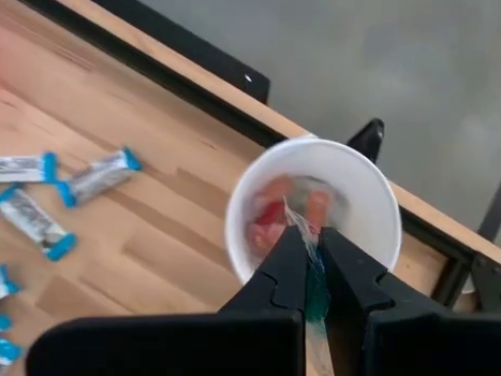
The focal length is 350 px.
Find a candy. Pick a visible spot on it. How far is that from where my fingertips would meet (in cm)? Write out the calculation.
Where the fingertips would meet: pixel (319, 241), depth ≈ 10.9 cm
Candy: pixel (16, 205), depth ≈ 36.9 cm
Forward = object depth - fingertip depth = 36.9 - 10.9 = 26.0 cm
Right of the fingertips ≈ -29.9 cm
Down from the fingertips ≈ 0.7 cm
Straight-line distance = sqrt(forward^2 + right^2 + down^2) = sqrt(26.0^2 + (-29.9)^2 + 0.7^2) = 39.6 cm
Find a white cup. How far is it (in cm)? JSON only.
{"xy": [307, 156], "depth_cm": 30.8}
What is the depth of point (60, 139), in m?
0.390
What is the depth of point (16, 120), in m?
0.388
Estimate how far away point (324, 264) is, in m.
0.089
